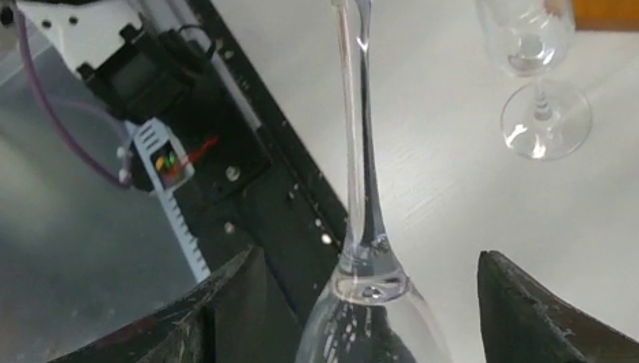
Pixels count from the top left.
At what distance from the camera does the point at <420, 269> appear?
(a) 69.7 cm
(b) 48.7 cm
(b) 48.7 cm
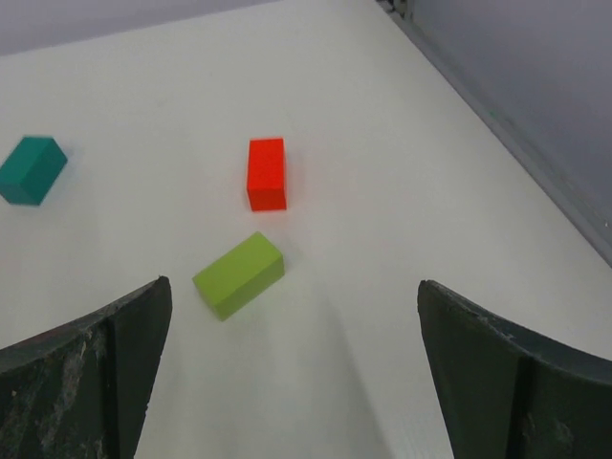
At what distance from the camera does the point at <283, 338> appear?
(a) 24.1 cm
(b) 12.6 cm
(a) 24.1 cm
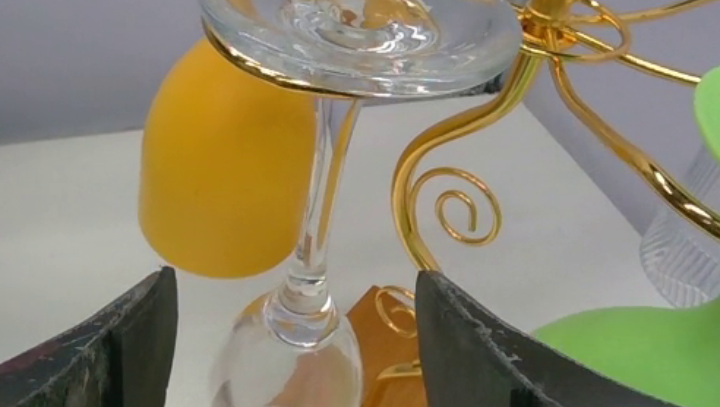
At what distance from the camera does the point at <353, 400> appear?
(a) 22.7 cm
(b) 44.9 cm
(a) 22.7 cm
